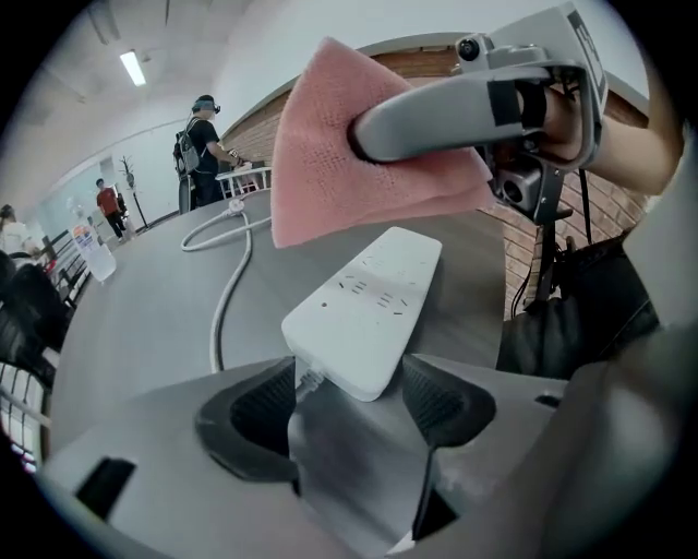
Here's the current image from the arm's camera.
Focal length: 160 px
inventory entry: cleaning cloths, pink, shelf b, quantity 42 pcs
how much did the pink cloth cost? i can't tell its price from a photo.
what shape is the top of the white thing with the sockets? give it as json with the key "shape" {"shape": "rectangle with rounded corners"}
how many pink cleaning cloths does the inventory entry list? 42 pcs
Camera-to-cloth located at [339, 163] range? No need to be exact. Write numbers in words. Eighty-four millimetres
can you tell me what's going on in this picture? a gripper holds a pink cloth above a white power strip on a grey table, with a second gripper in the foreground and a few people further back in the room.
